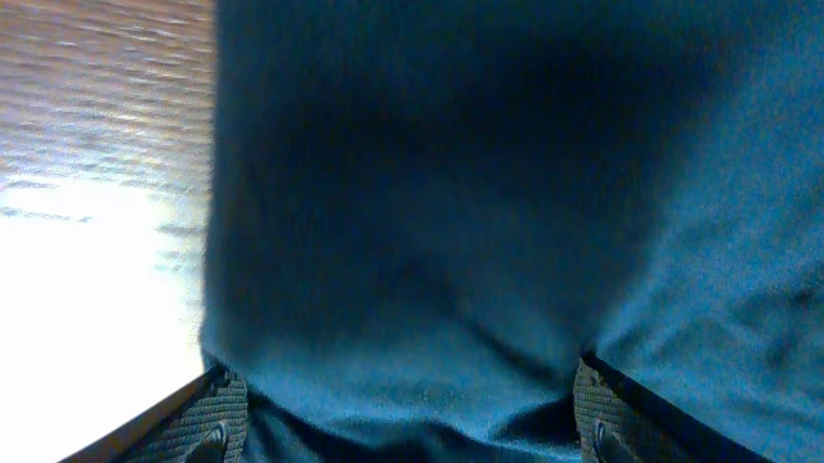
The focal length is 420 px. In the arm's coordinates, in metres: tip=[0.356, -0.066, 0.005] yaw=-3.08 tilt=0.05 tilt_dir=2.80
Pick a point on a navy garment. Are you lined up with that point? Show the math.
Navy garment: pixel (519, 172)
Going straight down, the gripper lands at: (406, 337)
Error right in the picture ≈ 0.025 m
Error up in the picture ≈ 0.044 m
Picture right, in the arm's axes = (cos(yaw), sin(yaw)) = (cos(-3.08), sin(-3.08)) = (-0.998, -0.062)
Picture up, in the arm's axes = (-sin(yaw), cos(yaw)) = (0.062, -0.998)
Move = error right × picture right + error up × picture up = 0.025 × (-0.998, -0.062) + 0.044 × (0.062, -0.998) = (-0.022, -0.045) m
Goal = tip + move = (0.356, -0.066) + (-0.022, -0.045) = (0.334, -0.111) m
Length of the move = √((-0.022)² + (-0.045)²) = 0.050 m
Lined up (within 0.02 m)? 0.050 ≥ 0.02, so no
